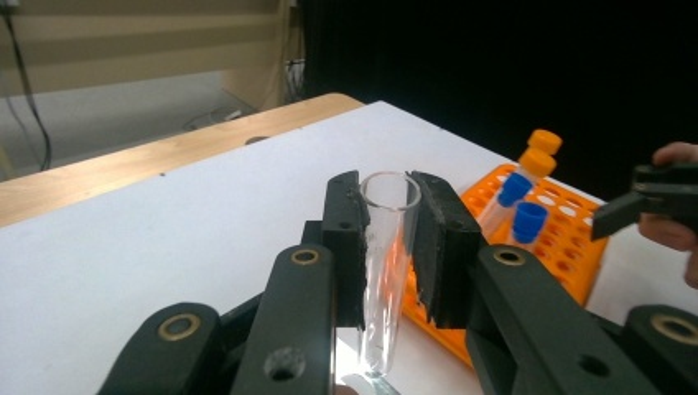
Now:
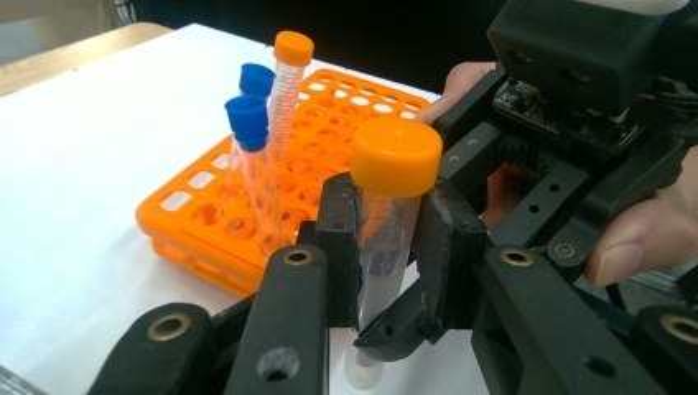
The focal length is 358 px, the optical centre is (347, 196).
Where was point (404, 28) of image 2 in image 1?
[548, 123]
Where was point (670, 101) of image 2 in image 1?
out of view
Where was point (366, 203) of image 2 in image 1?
moved
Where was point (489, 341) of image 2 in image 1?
on the gripper
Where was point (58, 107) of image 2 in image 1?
[291, 157]
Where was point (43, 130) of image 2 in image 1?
[284, 174]
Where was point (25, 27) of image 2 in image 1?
[217, 75]
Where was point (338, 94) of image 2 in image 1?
hidden
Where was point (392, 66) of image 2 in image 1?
hidden
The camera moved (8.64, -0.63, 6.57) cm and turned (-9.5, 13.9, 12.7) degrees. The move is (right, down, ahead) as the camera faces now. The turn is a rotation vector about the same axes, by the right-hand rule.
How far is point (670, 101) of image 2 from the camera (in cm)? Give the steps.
Same point in image 1: out of view, so can't triangulate
Estimated depth ≈ 11.1 cm
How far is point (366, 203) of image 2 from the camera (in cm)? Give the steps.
Same point in image 1: it moved, so can't triangulate
Estimated depth ≈ 8.6 cm
